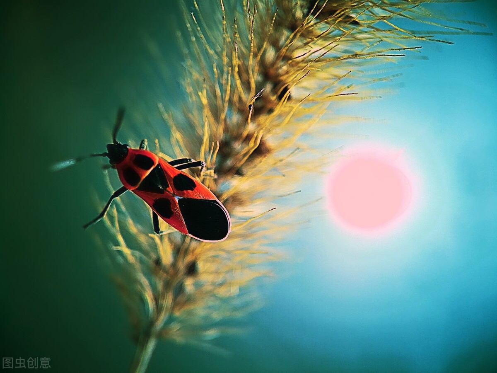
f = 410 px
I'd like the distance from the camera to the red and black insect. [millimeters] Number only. 34
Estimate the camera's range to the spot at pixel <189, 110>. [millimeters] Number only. 42
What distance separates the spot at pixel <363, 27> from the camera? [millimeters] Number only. 35
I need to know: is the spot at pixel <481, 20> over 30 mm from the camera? Yep.
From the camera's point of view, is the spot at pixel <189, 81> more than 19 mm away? Yep.
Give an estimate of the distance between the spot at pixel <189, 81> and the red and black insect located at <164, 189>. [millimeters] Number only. 11
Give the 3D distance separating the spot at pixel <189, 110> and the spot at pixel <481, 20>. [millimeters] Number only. 38
